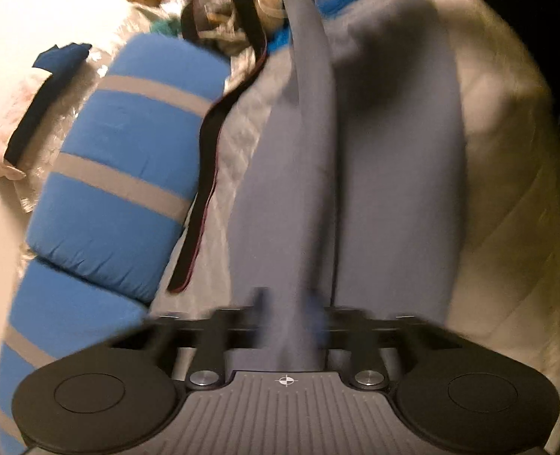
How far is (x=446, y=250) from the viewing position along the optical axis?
148 mm

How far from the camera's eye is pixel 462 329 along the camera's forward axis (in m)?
0.12

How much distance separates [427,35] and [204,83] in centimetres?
48.5

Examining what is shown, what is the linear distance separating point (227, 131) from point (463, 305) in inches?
18.33

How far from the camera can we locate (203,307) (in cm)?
35.5

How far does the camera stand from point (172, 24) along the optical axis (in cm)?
55.2

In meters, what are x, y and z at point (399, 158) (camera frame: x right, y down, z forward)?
(0.090, -0.052, 0.193)

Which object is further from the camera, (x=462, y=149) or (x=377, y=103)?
(x=377, y=103)

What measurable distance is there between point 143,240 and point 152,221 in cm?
4.0

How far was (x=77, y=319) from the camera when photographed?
1.308 ft

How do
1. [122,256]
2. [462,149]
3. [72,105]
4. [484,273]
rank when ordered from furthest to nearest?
[72,105] → [122,256] → [462,149] → [484,273]

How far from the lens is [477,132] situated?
0.15 metres

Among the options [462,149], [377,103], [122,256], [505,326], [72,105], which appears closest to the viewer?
[505,326]

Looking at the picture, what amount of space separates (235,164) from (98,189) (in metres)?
0.27

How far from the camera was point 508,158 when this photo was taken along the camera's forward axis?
0.446 ft

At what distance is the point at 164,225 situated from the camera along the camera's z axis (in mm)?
496

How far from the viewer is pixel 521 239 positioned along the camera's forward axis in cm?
11.7

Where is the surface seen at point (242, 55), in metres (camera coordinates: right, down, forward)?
(-0.091, -0.408, 0.569)

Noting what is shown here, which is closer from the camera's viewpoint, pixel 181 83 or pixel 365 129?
pixel 365 129

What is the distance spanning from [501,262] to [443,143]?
9.4 cm

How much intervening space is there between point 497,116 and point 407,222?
0.11 metres

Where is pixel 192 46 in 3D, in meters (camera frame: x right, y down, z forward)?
(-0.214, -0.439, 0.552)

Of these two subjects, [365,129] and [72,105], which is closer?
[365,129]
